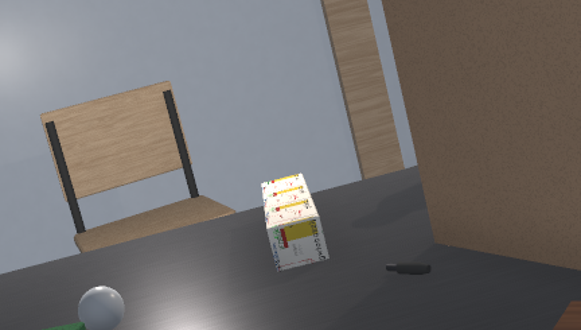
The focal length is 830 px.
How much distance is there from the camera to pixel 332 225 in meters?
0.772

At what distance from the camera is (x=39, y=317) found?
0.711 metres

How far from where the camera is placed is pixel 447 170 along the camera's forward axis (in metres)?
0.607

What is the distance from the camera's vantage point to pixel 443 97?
58.7 cm

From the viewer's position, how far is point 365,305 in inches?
21.76

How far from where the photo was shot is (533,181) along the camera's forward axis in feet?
1.752

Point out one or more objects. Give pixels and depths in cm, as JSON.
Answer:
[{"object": "plug", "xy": [409, 268], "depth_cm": 58.4}, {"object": "ball", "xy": [101, 309], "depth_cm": 61.1}]

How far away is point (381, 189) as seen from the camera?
869 mm

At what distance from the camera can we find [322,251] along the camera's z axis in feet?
2.200
